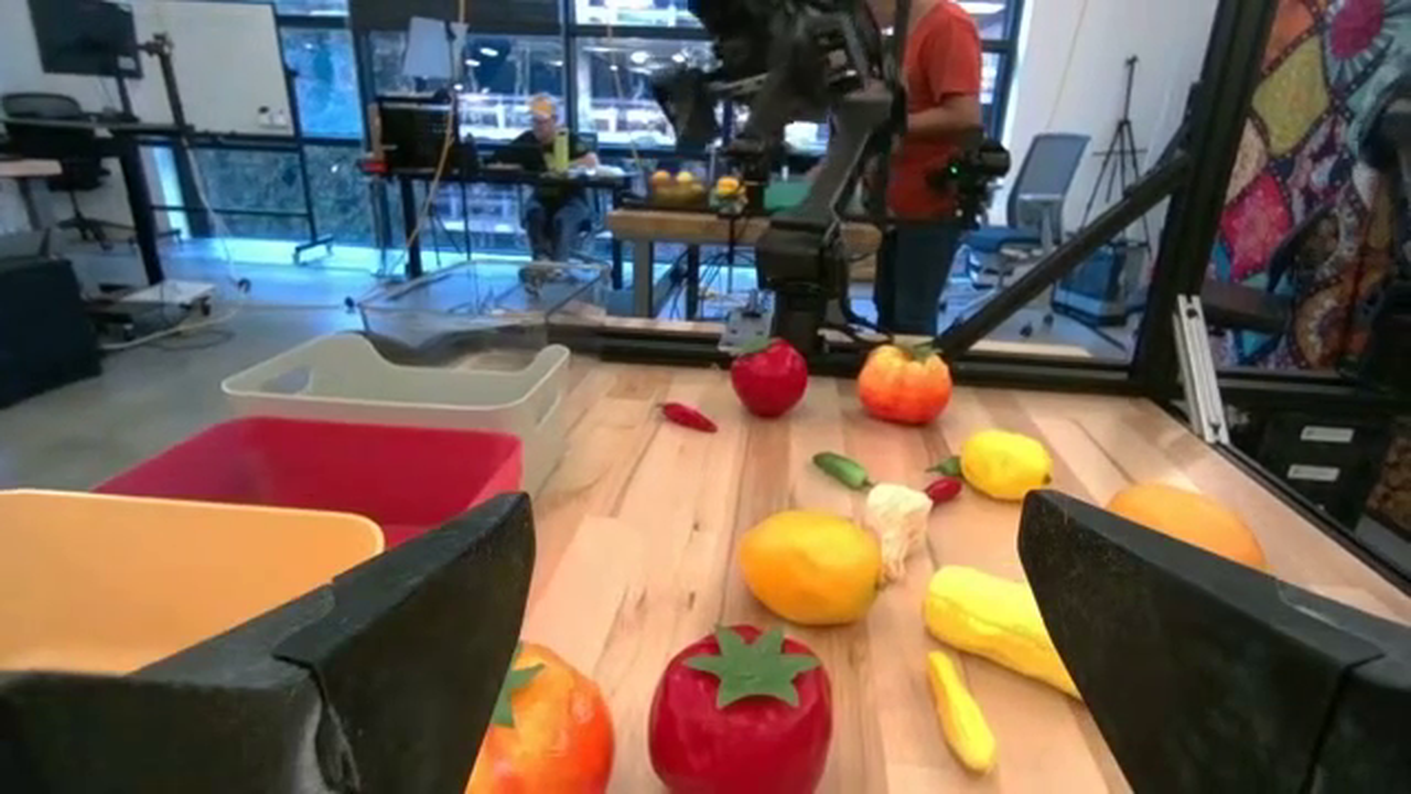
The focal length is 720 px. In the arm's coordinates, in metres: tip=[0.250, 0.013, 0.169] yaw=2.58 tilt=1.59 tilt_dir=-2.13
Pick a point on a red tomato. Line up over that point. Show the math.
Red tomato: at (741, 748)
Going straight down, the gripper lands: below the picture
Gap right in the picture: about 0.006 m
Gap up in the picture: about 0.085 m
Picture right, in the arm's axes = (cos(yaw), sin(yaw)) = (cos(2.58), sin(2.58)) = (-0.846, 0.533)
Picture up, in the arm's axes = (-sin(yaw), cos(yaw)) = (-0.533, -0.846)
Move = gap right * picture right + gap up * picture up = 0.006 * (-0.846, 0.533) + 0.085 * (-0.533, -0.846) = (-0.050, -0.069) m
New position = tip + move = (0.250, 0.013) + (-0.050, -0.069) = (0.200, -0.056) m
Distance to move = sqrt((-0.050)^2 + (-0.069)^2) = 0.085 m
Lined up before the move (within 0.02 m)? 0.085 >= 0.02, so no
